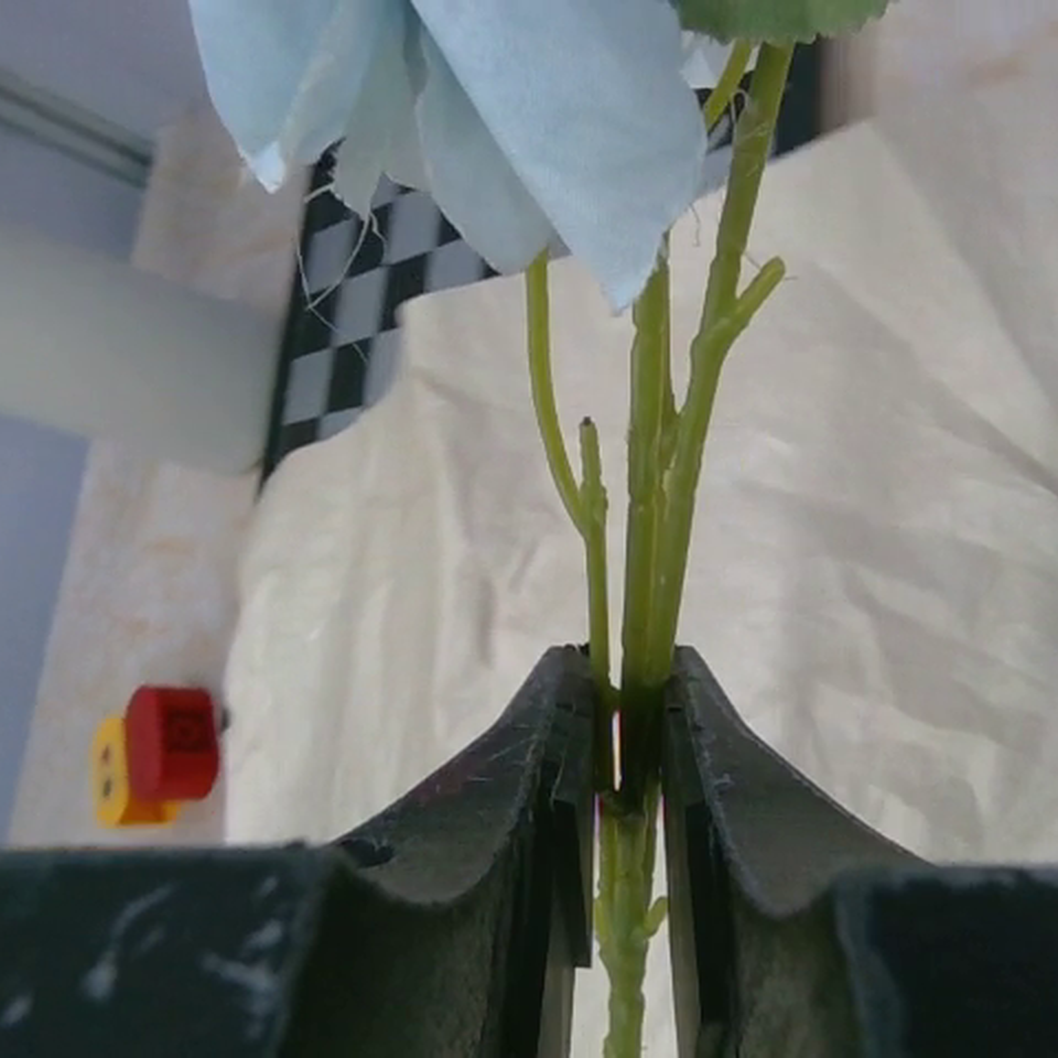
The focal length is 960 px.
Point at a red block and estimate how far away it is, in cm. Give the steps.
Pixel: (168, 710)
Edge pixels: (173, 688), (173, 801)
Apparent size = 801 - 688 = 113 px
Real size: about 5.8 cm
Depth = focal length * real size / apparent size = 960 * 5.8 / 113 = 49.3 cm
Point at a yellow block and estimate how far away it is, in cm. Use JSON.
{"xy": [117, 810], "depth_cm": 50.3}
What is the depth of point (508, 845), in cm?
7.3
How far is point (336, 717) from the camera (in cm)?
40.3
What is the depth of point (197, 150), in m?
0.681
